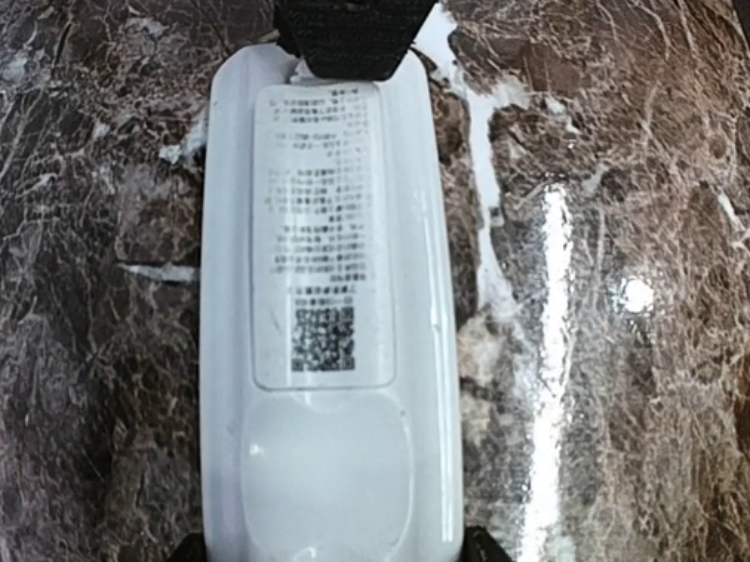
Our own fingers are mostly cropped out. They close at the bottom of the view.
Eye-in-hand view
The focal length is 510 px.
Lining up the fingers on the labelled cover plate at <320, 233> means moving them 0.1 in to the left and 2.4 in up.
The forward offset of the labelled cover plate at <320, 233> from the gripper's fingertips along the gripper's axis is 0.8 in.
